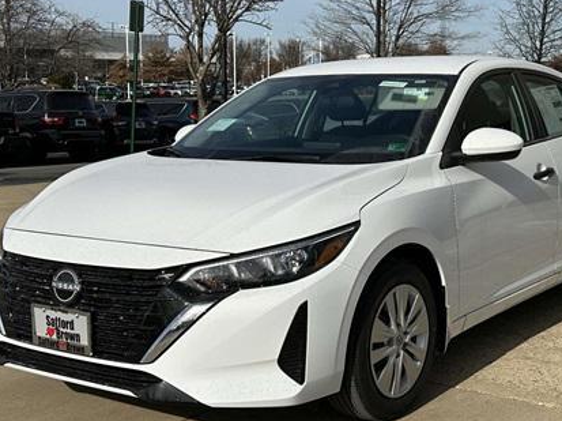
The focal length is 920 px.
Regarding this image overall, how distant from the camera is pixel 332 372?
3.69 m

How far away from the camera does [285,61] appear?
74.1 m

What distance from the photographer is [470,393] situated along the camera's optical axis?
443 cm

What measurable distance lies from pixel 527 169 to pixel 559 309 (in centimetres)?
134

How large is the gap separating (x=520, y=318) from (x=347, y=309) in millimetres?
2422

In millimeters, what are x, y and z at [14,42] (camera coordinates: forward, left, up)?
(29229, 8296, 5209)

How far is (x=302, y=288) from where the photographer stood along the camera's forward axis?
3.56m

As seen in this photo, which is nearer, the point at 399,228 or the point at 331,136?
the point at 399,228

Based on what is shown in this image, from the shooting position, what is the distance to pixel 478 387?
451cm

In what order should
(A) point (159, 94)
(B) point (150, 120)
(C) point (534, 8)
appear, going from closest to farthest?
(B) point (150, 120) < (C) point (534, 8) < (A) point (159, 94)

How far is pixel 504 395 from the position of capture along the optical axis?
4387mm

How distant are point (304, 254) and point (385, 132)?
1.24 m

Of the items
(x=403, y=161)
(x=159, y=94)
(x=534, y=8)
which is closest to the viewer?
(x=403, y=161)

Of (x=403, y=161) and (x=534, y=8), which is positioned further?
(x=534, y=8)

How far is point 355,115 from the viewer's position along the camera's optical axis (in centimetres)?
488

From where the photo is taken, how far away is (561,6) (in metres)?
37.8

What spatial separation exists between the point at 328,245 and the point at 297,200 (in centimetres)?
26

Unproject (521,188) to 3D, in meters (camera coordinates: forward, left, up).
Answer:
(4.94, -1.30, 0.12)

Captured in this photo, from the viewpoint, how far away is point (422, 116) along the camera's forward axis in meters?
4.65

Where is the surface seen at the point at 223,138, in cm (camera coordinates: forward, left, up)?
(516, 32, 40)

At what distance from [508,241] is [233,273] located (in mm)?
1841

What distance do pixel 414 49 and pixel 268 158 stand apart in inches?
1217
